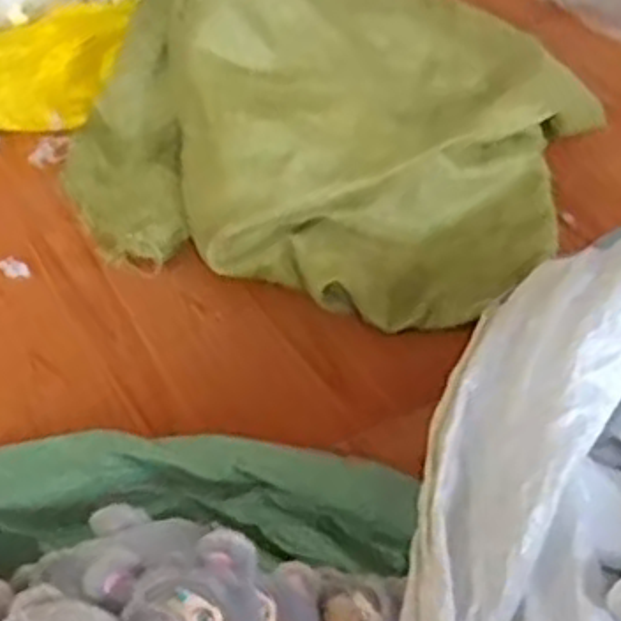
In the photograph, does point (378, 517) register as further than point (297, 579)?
Yes

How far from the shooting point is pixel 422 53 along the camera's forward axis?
1.353 m

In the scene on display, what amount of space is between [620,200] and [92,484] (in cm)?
85.8

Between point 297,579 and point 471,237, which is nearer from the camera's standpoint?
point 297,579

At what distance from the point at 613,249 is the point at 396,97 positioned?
1.652 feet

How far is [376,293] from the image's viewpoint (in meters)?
1.157

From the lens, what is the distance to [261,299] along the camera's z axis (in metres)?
1.187

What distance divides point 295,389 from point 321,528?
0.782ft

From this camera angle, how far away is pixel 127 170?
138.0cm

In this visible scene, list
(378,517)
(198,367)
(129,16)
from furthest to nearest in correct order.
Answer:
(129,16)
(198,367)
(378,517)

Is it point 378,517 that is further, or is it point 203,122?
point 203,122

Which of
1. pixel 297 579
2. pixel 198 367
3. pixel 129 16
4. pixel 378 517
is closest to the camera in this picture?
pixel 297 579

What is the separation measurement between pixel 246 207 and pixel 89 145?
337mm

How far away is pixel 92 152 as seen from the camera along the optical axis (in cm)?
139.7

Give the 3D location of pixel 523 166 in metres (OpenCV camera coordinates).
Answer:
(0.257, -0.170, 1.285)

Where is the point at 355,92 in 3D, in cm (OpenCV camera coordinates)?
(5.2, -26.3, 129.8)

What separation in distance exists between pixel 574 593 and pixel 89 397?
590 millimetres

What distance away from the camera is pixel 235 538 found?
2.377ft

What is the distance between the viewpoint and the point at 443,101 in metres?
1.289

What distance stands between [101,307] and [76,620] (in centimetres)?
60.8

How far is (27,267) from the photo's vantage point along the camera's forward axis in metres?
1.257

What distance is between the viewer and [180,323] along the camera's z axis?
118.6 centimetres

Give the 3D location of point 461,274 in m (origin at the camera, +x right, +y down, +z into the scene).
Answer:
(0.177, -0.039, 1.220)
